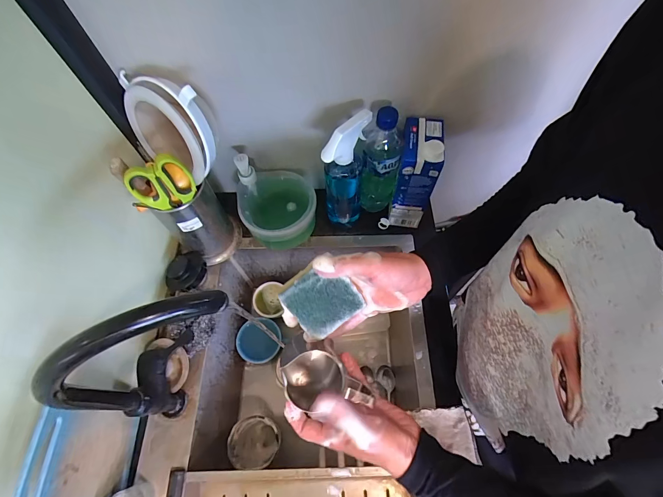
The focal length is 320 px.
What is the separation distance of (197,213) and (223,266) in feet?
0.470

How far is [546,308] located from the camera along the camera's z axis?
10.59 inches

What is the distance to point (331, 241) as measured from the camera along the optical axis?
63.6 cm

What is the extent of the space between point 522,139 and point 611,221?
0.439m

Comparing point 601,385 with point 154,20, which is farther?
point 154,20

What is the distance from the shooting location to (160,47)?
0.430 meters

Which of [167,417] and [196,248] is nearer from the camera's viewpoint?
[167,417]

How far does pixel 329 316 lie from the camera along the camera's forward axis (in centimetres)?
36.7

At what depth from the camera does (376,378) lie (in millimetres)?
704

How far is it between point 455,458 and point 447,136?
0.499m

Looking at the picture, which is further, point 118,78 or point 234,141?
point 234,141

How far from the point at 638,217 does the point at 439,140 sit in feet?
1.079

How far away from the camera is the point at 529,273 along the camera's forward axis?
273 mm

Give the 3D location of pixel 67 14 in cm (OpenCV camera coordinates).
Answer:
(-30.1, -26.8, 36.8)

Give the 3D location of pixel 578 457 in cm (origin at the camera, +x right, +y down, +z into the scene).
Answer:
(17.4, 14.8, 22.8)

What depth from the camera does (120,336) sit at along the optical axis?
0.247 m

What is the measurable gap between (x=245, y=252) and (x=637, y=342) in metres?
0.578

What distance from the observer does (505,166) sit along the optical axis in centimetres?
62.8

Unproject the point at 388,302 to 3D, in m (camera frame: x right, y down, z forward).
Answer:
(0.070, 0.066, 0.395)

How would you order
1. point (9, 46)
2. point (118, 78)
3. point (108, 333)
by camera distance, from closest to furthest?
point (108, 333), point (9, 46), point (118, 78)

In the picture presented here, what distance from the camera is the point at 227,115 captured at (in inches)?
20.76

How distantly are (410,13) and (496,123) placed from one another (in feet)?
0.889

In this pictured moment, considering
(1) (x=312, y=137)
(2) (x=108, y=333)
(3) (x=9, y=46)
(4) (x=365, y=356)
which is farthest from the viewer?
(4) (x=365, y=356)
